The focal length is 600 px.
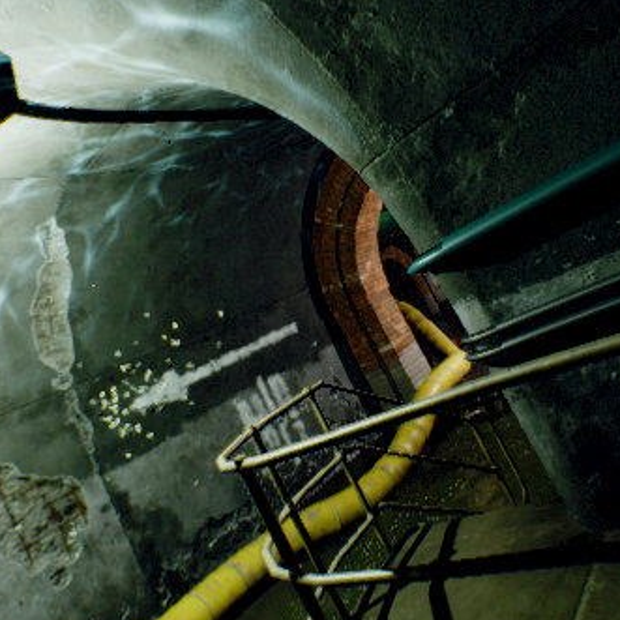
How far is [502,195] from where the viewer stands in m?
2.83

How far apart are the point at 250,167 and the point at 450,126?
193 inches

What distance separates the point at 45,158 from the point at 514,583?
14.2 ft

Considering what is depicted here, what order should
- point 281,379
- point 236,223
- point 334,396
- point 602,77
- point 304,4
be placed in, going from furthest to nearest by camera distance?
point 334,396 → point 281,379 → point 236,223 → point 304,4 → point 602,77

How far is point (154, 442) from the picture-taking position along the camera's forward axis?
695 cm

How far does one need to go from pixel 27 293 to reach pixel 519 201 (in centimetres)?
489

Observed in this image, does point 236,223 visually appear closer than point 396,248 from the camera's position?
Yes

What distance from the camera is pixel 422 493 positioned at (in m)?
7.82

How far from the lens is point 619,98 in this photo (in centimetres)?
235

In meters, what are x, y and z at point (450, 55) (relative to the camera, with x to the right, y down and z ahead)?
(0.66, -1.19, 2.65)

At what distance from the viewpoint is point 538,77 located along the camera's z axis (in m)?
2.51

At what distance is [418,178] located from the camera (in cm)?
306

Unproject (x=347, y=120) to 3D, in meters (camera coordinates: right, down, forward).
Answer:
(0.20, -1.01, 3.09)

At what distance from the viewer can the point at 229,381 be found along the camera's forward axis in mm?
7936

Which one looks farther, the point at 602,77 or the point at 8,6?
the point at 8,6

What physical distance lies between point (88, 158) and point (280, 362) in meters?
4.37

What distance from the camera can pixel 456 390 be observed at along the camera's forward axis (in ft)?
5.64

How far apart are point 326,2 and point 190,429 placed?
5605mm

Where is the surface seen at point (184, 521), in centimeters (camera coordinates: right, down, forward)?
(-134, 226, 689)

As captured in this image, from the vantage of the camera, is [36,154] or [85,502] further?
[85,502]

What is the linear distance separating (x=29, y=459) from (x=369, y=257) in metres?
5.70

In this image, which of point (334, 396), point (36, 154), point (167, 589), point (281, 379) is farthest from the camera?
point (334, 396)

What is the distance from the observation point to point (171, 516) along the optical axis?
680cm
